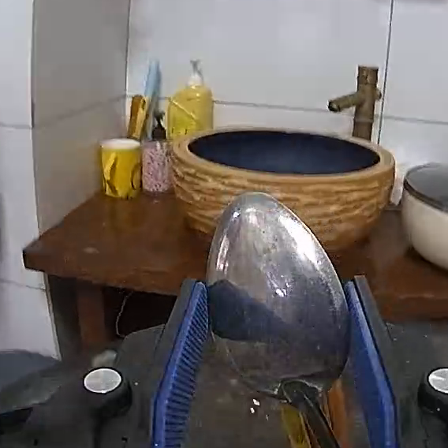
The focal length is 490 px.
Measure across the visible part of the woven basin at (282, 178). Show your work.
True size ≈ 34.5 cm
Edge pixels: (173, 173), (389, 202)
Apparent size = sqrt((389 - 173)^2 + (202 - 173)^2) = 218 px
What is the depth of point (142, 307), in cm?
80.4
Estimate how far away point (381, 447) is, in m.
0.071
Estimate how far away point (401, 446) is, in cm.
6.6
